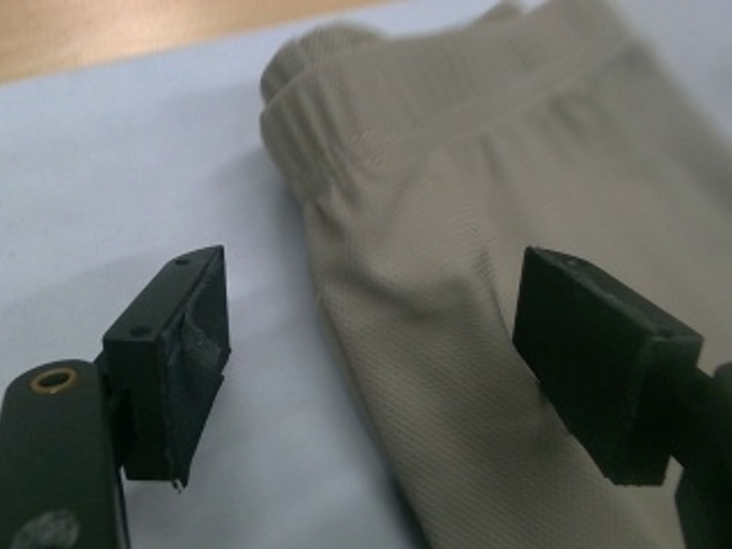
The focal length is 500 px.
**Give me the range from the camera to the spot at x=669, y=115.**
about 19.1 cm

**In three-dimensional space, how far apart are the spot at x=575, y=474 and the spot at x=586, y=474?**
about 0.2 cm

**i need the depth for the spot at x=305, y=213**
about 11.0 cm

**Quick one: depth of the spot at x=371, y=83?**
about 12.5 cm

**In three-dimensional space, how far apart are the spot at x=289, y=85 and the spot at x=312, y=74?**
about 0.6 cm

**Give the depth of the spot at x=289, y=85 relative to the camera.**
about 11.0 cm

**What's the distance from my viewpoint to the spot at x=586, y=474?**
about 9.9 cm

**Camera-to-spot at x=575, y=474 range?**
about 9.8 cm

